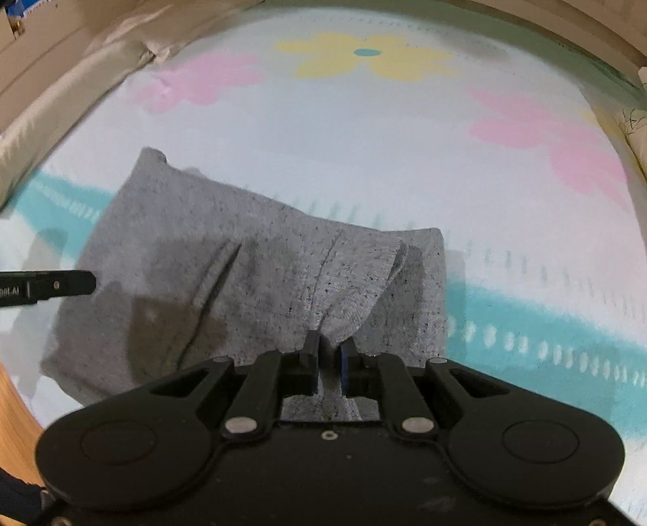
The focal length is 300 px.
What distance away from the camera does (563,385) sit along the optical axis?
7.42 inches

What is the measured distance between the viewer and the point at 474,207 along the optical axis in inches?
11.32

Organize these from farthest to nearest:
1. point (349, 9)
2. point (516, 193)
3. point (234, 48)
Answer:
point (349, 9)
point (234, 48)
point (516, 193)

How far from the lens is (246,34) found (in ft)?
1.840

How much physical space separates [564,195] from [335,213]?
30.2cm

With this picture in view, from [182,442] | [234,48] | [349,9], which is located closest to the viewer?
[182,442]

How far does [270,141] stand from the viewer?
1.155 feet

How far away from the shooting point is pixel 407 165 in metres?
0.323

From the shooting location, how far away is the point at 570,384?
7.39 inches

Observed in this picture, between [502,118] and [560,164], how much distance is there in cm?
11.6

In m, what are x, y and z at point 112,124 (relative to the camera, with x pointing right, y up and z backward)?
(-0.416, 0.277, -0.417)

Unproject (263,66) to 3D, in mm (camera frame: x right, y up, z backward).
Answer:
(-123, 375, -460)

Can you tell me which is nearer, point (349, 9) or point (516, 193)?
point (516, 193)

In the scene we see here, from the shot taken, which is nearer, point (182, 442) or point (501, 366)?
point (182, 442)

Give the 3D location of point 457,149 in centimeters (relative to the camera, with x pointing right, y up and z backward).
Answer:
(16.0, 14.9, -33.4)

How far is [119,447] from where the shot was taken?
43 millimetres

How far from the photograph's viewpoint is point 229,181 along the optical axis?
0.321 metres

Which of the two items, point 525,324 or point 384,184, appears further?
point 384,184

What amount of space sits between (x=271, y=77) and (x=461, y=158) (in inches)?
13.44

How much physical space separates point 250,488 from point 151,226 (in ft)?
0.817

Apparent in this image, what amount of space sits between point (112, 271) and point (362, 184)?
259mm

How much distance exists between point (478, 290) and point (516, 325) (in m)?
0.046

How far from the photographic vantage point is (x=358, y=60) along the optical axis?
0.458 m
